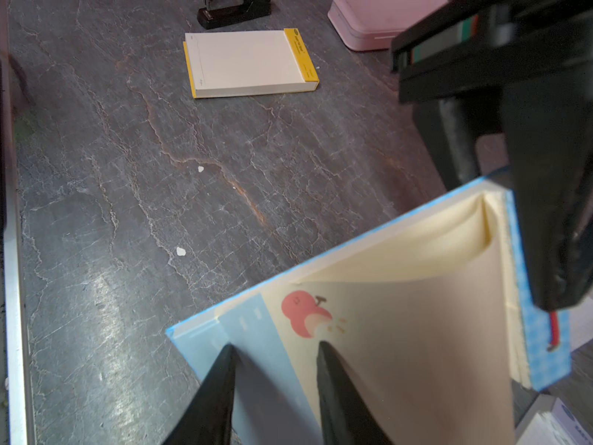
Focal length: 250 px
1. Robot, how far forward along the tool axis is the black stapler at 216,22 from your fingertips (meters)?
Still 0.341 m.
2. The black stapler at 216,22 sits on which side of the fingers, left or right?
Left, I think.
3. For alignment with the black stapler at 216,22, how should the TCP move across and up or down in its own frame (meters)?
Move 0.078 m left and 0.157 m up.
